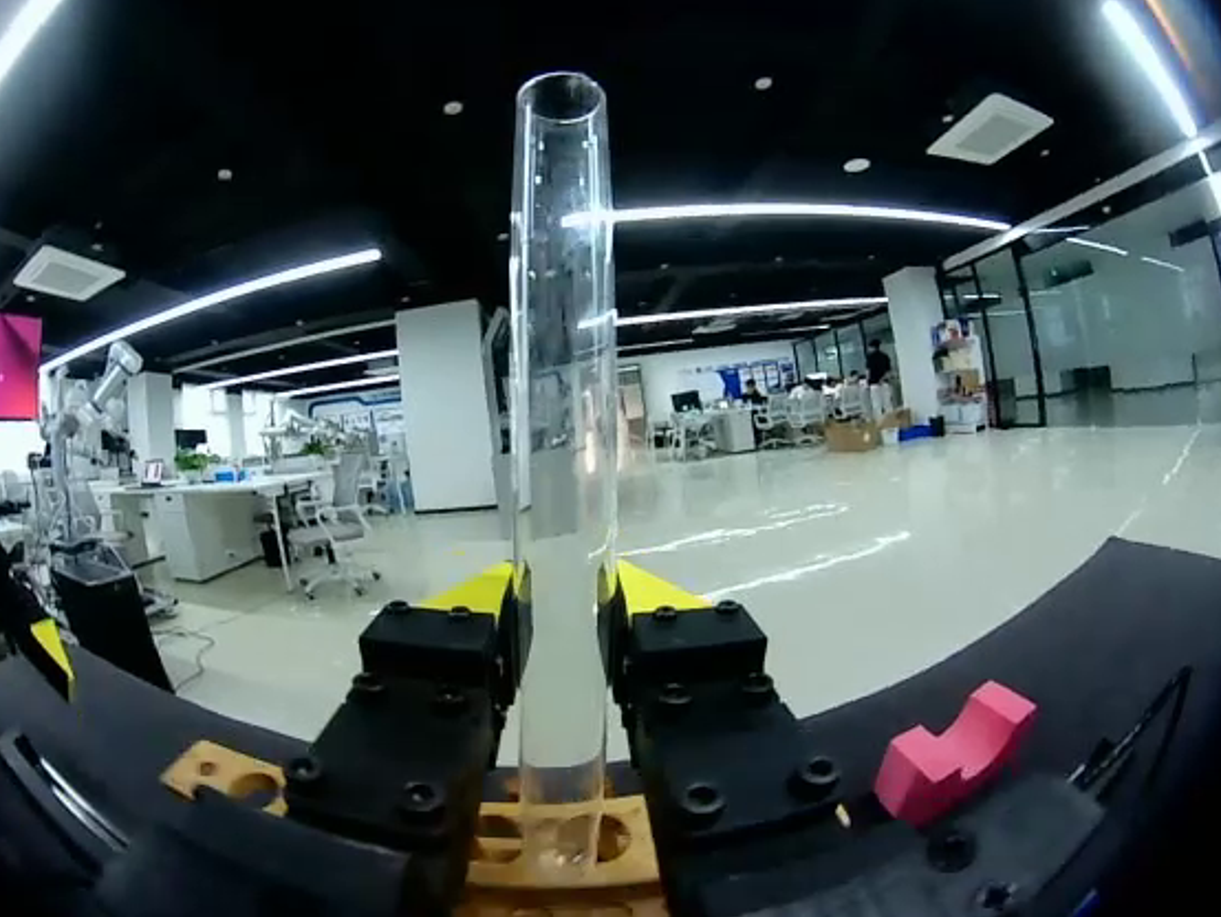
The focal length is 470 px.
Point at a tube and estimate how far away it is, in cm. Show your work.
Position in the image: (558, 265)
Edges: (515, 476), (616, 475)
Size in the image = sqrt((616 - 515)**2 + (476 - 475)**2) = 101 px
Physical size ~ 2.3 cm
Depth = focal length * physical size / size in the image = 470 * 2.3 / 101 = 10.7 cm
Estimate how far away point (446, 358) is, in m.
5.026
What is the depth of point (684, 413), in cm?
544.1
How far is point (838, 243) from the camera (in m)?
4.565
